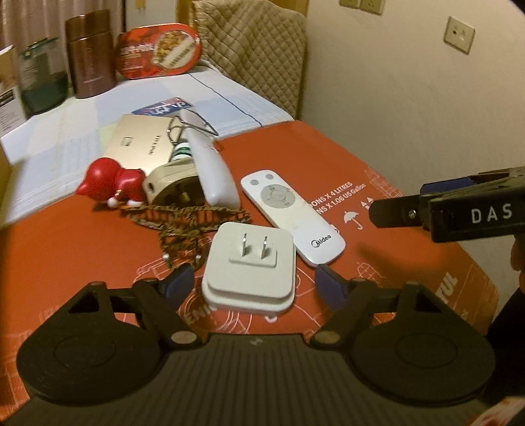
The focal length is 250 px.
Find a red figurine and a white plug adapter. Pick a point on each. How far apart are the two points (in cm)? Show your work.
Red figurine: pixel (108, 182), depth: about 19.7 cm
White plug adapter: pixel (248, 274), depth: about 15.3 cm
Offset across the image: about 14.8 cm
Depth offset = 19.7 - 15.3 = 4.4 cm
Straight-line distance = sqrt(offset across the image^2 + depth offset^2) = sqrt(14.8^2 + 4.4^2) = 15.4 cm
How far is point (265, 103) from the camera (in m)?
0.408
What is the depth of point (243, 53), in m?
0.623
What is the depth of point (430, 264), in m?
0.201
